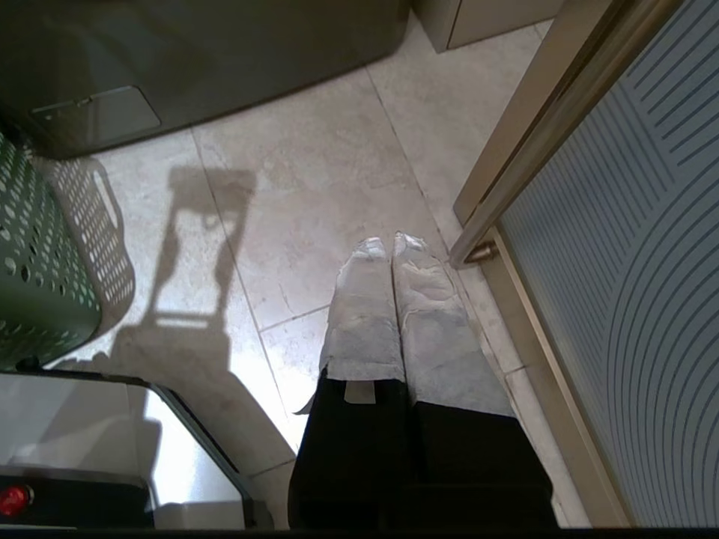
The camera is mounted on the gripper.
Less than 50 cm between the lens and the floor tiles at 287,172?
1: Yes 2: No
2

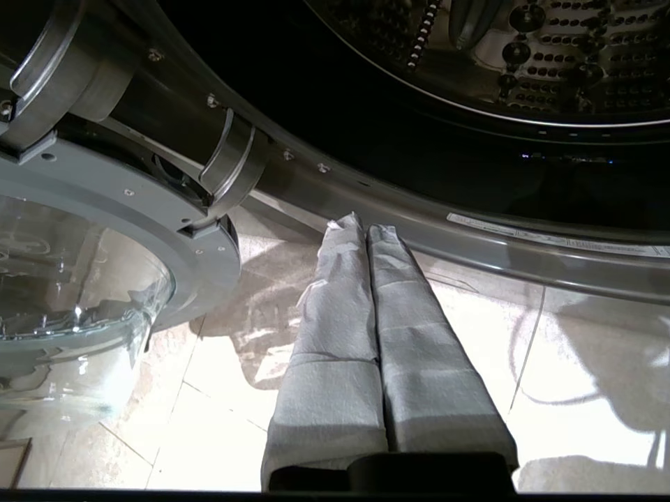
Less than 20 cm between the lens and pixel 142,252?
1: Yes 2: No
2

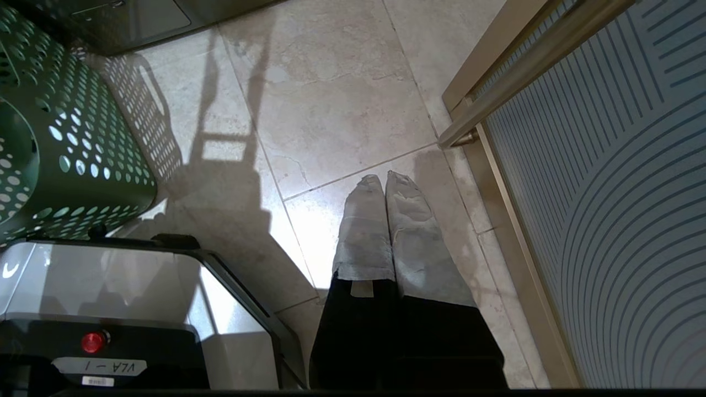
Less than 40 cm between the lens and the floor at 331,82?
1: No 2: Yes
1

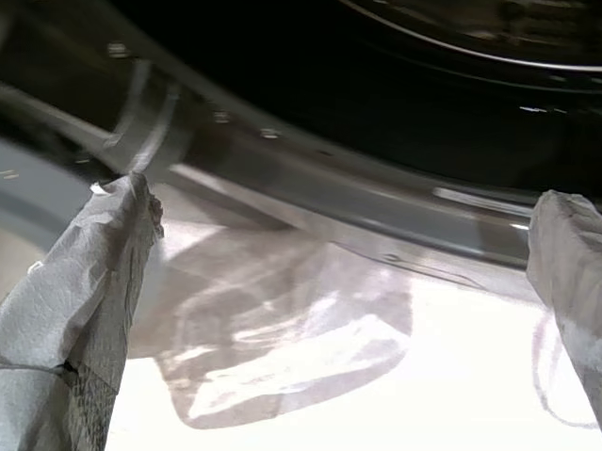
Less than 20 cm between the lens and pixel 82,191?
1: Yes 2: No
2

